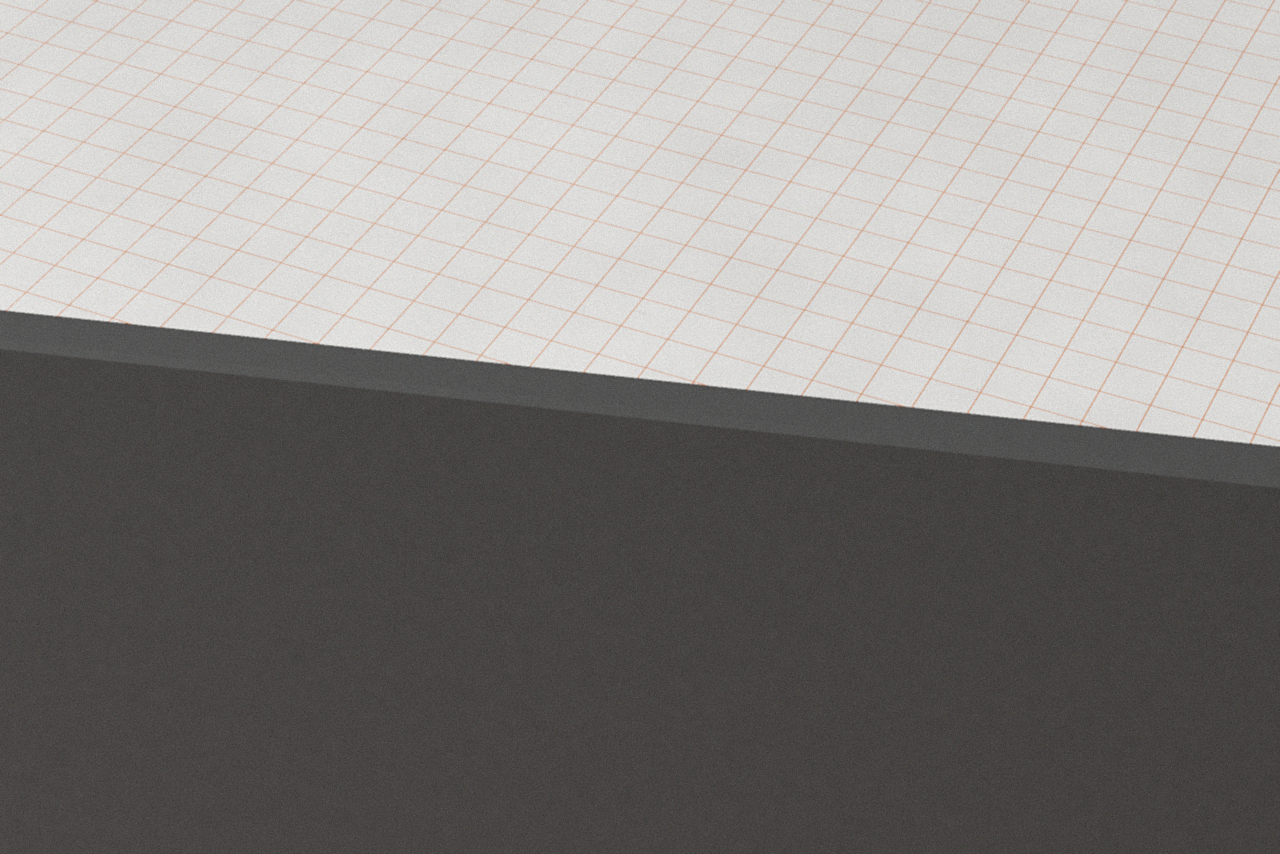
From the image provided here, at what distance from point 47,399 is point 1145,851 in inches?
7.14

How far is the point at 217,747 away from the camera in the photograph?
1.580ft

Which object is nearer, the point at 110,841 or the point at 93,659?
the point at 93,659

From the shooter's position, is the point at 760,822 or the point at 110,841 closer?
the point at 760,822

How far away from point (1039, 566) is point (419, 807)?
0.121 m

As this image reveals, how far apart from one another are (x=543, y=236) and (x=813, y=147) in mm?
91

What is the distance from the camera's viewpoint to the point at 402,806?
1.589ft

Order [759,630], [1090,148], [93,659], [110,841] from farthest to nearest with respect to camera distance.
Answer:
[1090,148]
[110,841]
[93,659]
[759,630]

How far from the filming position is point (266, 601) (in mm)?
453

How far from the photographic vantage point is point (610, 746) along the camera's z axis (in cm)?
46.4

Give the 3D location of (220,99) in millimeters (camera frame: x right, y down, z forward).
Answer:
(-126, -98, 887)

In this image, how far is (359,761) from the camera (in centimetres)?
47.8

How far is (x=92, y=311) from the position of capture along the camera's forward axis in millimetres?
803

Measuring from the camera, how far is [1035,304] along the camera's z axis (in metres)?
0.806

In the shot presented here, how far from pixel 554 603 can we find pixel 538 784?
0.045m

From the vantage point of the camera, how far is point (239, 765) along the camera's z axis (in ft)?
1.588

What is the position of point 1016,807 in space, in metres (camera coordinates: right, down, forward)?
(0.058, 0.059, 0.457)

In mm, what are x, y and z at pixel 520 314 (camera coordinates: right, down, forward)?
(-32, -31, 802)

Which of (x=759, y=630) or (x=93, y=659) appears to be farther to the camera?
(x=93, y=659)

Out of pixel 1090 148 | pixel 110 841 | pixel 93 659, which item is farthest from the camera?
pixel 1090 148

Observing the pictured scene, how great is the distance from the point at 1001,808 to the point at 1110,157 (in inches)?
17.16

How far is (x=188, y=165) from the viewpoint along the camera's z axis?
33.84 inches

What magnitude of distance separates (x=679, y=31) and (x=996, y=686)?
1.669 feet
